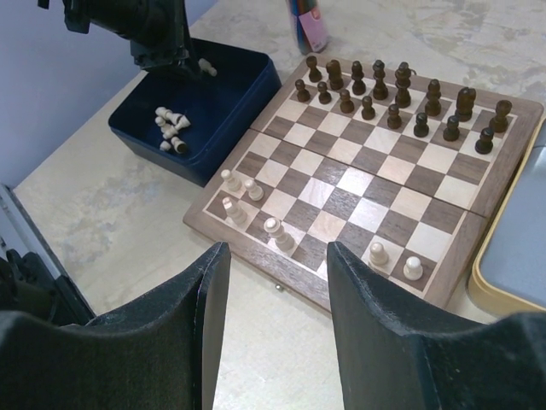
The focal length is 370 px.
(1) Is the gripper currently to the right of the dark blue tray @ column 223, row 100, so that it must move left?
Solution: Yes.
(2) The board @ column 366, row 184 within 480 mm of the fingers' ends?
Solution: Yes.
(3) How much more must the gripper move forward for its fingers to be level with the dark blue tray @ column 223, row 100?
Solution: 38.4 cm.
